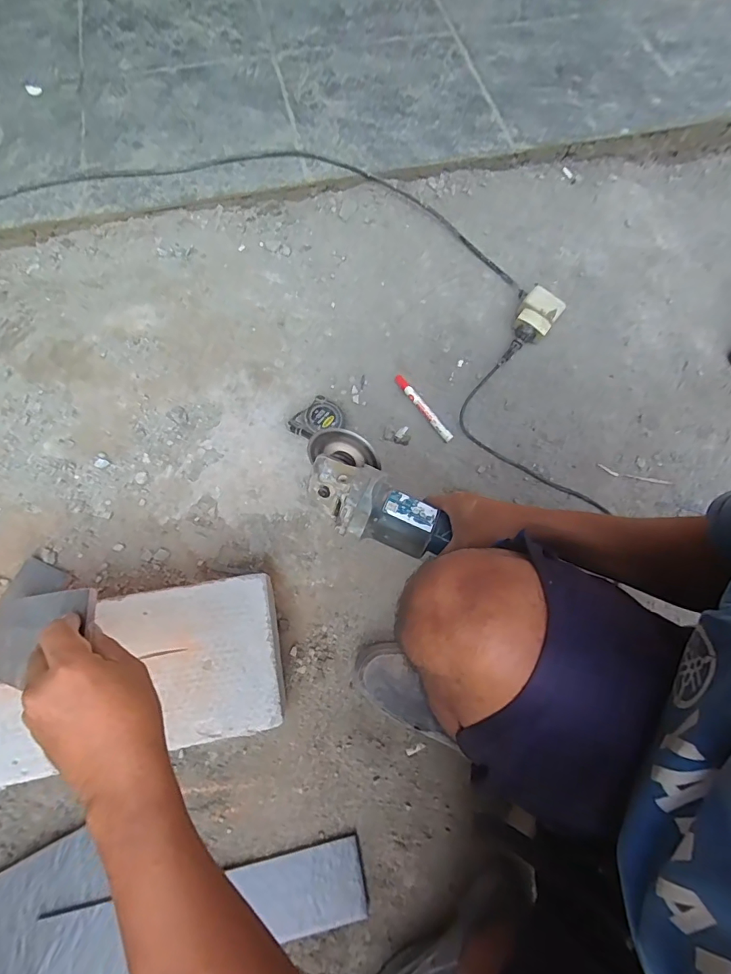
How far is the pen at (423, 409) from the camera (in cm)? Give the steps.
Opposite edges: (396, 375), (450, 441)
True size across the line of sight ~ 14.8 cm
Size in pixels = sqrt((450 - 396)**2 + (441 - 375)**2) = 85 px
Focal length ~ 460 px
Depth = focal length * true size / size in pixels = 460 * 14.8 / 85 = 80.1 cm
